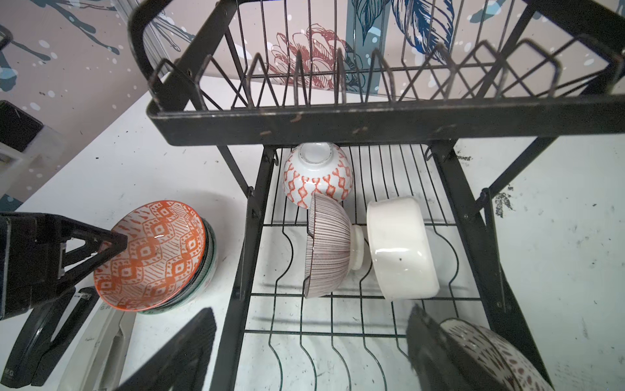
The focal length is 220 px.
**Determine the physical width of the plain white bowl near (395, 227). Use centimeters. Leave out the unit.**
5.3

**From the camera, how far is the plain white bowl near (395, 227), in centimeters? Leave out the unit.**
21.6

